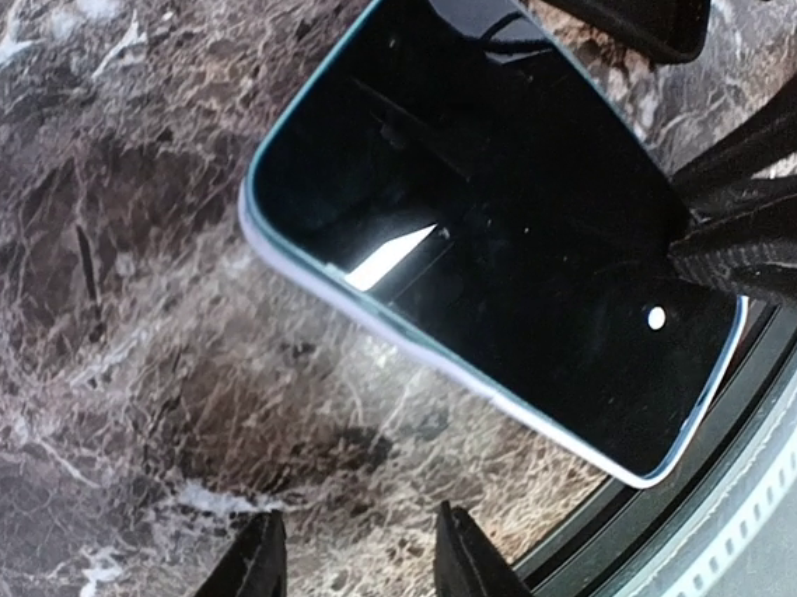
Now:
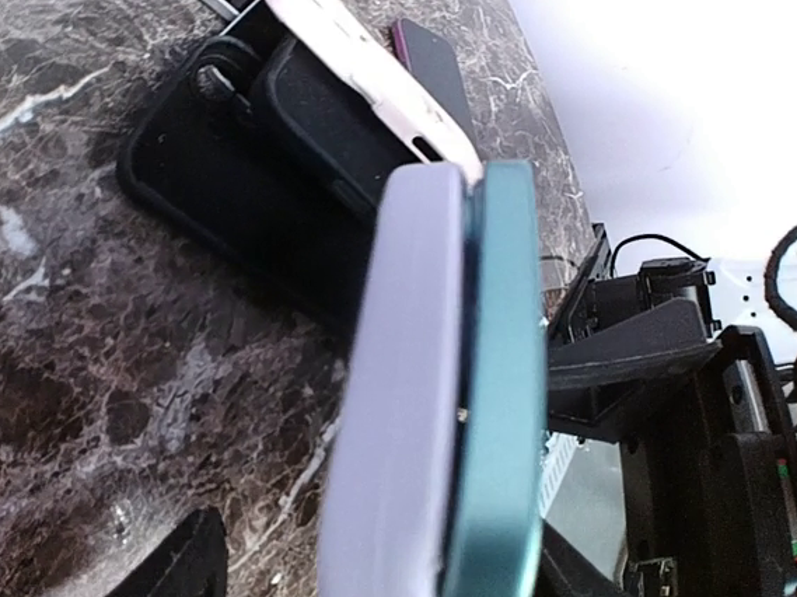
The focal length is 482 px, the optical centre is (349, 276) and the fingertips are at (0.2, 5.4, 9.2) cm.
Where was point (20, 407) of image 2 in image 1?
[134, 199]
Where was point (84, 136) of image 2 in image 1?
out of view
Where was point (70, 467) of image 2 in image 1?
[215, 265]
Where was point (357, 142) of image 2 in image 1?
out of view
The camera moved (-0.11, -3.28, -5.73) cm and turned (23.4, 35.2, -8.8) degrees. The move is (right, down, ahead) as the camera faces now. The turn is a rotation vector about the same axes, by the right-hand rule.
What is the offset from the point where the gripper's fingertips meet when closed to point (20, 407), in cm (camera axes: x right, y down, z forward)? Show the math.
In image 1: (134, 199)
Lens distortion: too large to triangulate
Estimated depth ≈ 11.1 cm
Right of the camera ≈ -9.3 cm
Down from the camera ≈ 3.7 cm
Offset = (right, down, depth) − fingertips = (-9.3, 3.7, 11.1) − (0.2, 5.4, 9.2) = (-9.5, -1.7, 1.9) cm
Is that point where the fingertips would close? no
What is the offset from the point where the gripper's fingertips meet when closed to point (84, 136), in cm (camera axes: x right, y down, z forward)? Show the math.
In image 1: out of view, so can't triangulate
Estimated depth ≈ 13.9 cm
Right of the camera ≈ -8.8 cm
Down from the camera ≈ -4.6 cm
Offset = (right, down, depth) − fingertips = (-8.8, -4.6, 13.9) − (0.2, 5.4, 9.2) = (-9.0, -10.0, 4.7) cm
Is that point where the fingertips would close? no
